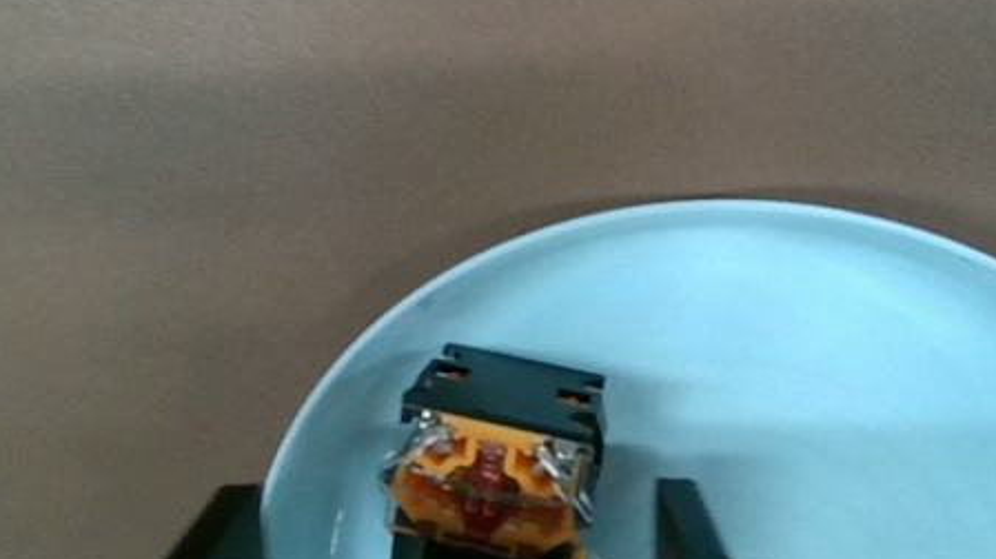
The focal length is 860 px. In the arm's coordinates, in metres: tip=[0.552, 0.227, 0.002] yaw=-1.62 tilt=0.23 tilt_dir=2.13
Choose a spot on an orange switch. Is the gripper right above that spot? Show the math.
Orange switch: at (491, 513)
Where the gripper would land: (461, 516)
Offset right in the image ~ 0.010 m
Offset up in the image ~ 0.014 m
Image right, in the arm's axes = (cos(yaw), sin(yaw)) = (cos(-1.62), sin(-1.62)) = (-0.049, -0.999)
Image up, in the arm's axes = (-sin(yaw), cos(yaw)) = (0.999, -0.049)
Move = offset right * image right + offset up * image up = 0.010 * (-0.049, -0.999) + 0.014 * (0.999, -0.049) = (0.013, -0.011) m
New position = tip + move = (0.552, 0.227) + (0.013, -0.011) = (0.565, 0.216) m
Distance to move = sqrt(0.013**2 + (-0.011)**2) = 0.017 m
Lined up (within 0.02 m)? 0.017 < 0.02, so yes
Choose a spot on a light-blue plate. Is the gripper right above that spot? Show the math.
Light-blue plate: at (906, 382)
Where the gripper would land: (461, 516)
Offset right in the image ~ 0.080 m
Offset up in the image ~ 0.028 m
Image right, in the arm's axes = (cos(yaw), sin(yaw)) = (cos(-1.62), sin(-1.62)) = (-0.049, -0.999)
Image up, in the arm's axes = (-sin(yaw), cos(yaw)) = (0.999, -0.049)
Move = offset right * image right + offset up * image up = 0.080 * (-0.049, -0.999) + 0.028 * (0.999, -0.049) = (0.024, -0.081) m
New position = tip + move = (0.552, 0.227) + (0.024, -0.081) = (0.576, 0.146) m
Distance to move = sqrt(0.024**2 + (-0.081)**2) = 0.084 m
Lined up (within 0.02 m)? 0.084 >= 0.02, so no
